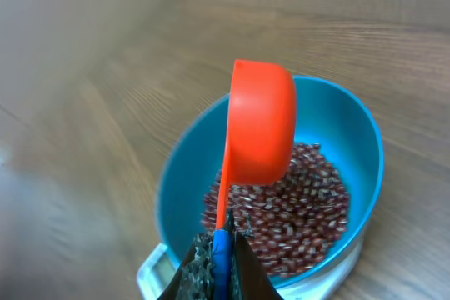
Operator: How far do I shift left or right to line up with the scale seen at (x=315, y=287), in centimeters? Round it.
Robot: 6 centimeters to the right
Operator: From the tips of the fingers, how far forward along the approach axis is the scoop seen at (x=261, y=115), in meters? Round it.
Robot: 0.04 meters
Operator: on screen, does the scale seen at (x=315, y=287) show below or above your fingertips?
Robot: below
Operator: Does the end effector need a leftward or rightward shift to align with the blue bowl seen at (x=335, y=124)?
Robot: right
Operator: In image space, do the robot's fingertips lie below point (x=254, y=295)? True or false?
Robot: false
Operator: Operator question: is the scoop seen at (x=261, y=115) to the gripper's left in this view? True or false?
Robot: false
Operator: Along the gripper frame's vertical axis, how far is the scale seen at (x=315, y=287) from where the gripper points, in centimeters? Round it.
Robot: 11 centimeters down
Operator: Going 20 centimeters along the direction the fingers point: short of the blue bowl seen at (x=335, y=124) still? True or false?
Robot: false
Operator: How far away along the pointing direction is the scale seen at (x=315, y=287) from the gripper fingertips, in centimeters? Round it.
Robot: 7 centimeters
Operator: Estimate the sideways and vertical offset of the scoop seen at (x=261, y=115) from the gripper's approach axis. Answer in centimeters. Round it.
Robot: 1 centimeter to the right; 4 centimeters up
